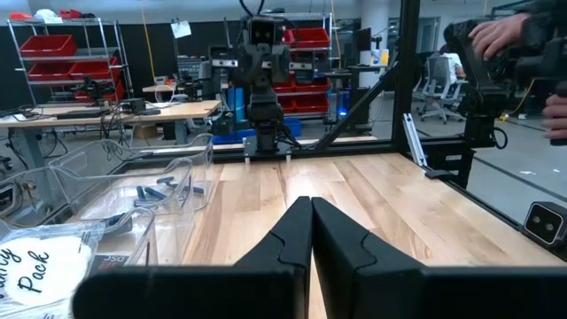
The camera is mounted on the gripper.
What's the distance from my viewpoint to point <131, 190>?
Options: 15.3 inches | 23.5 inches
23.5 inches

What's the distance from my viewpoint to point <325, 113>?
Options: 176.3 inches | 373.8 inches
176.3 inches

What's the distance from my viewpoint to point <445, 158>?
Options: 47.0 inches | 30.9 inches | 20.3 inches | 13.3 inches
30.9 inches

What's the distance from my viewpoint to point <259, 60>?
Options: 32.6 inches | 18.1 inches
18.1 inches

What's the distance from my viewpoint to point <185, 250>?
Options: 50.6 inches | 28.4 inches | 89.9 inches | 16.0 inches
16.0 inches

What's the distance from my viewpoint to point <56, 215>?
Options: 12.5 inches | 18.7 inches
18.7 inches

